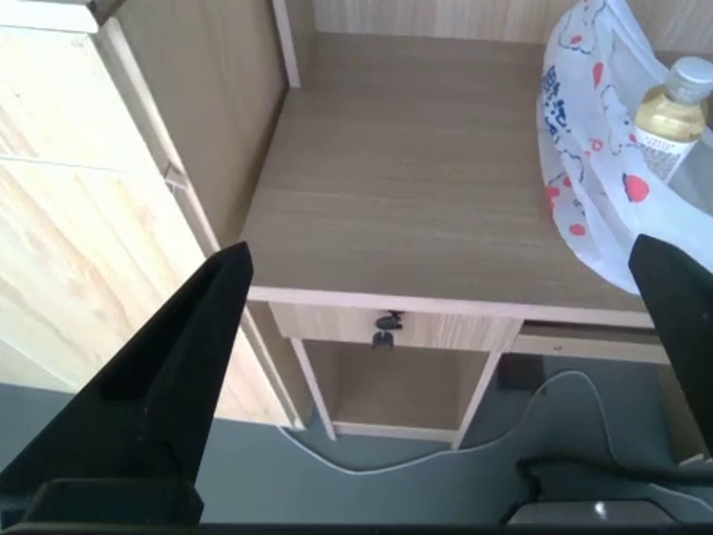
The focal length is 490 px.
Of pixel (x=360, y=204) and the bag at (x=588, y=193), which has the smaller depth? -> the bag at (x=588, y=193)
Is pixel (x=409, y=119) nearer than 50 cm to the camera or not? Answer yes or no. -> no
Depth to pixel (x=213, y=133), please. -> 50.3 cm
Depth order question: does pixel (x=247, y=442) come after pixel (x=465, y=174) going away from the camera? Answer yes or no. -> yes
